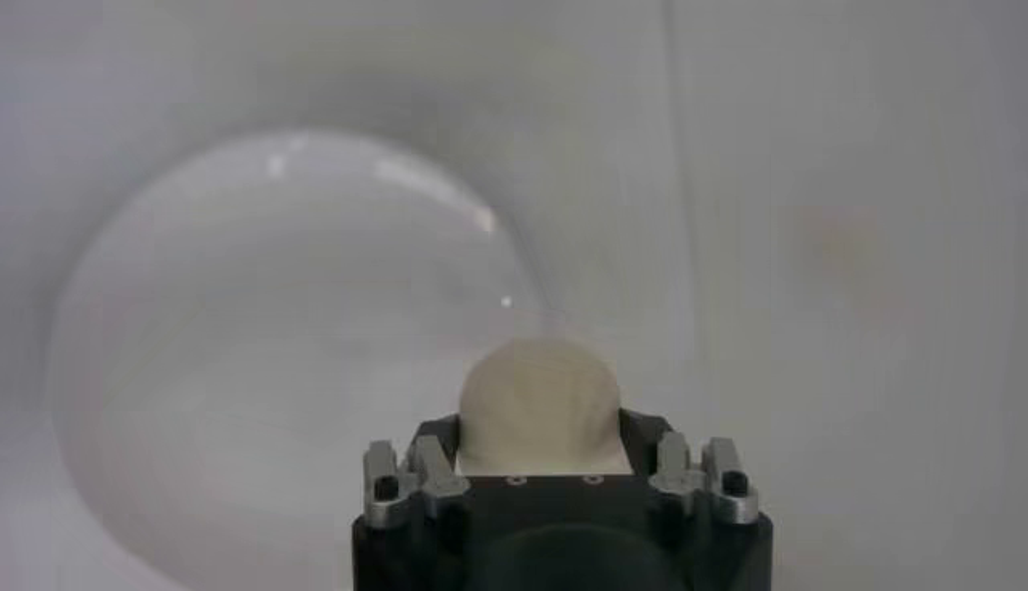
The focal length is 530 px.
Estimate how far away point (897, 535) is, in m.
0.39
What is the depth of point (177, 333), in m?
0.34
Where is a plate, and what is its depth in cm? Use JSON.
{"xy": [243, 355], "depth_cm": 35.1}
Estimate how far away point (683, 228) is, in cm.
50.5
